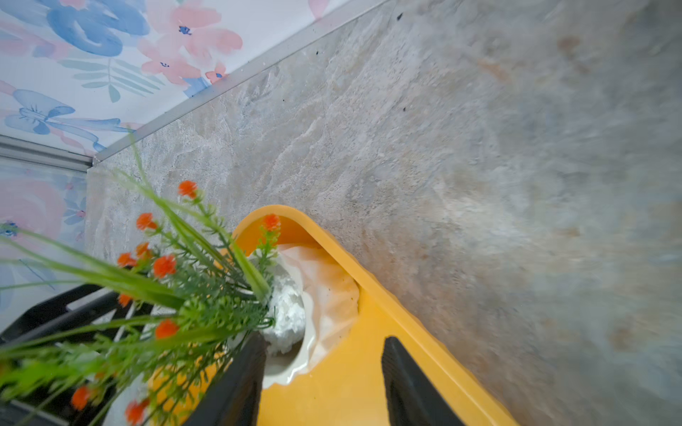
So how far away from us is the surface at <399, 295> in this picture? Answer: 18.4 centimeters
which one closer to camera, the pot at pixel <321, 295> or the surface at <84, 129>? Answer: The pot at pixel <321, 295>
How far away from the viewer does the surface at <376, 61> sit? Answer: 21.1 centimeters
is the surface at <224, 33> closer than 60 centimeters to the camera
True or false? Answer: True
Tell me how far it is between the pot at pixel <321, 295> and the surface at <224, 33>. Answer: 27.2 centimeters
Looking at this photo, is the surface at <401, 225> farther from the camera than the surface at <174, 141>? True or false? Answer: False
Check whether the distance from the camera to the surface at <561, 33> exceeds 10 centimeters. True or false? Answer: True
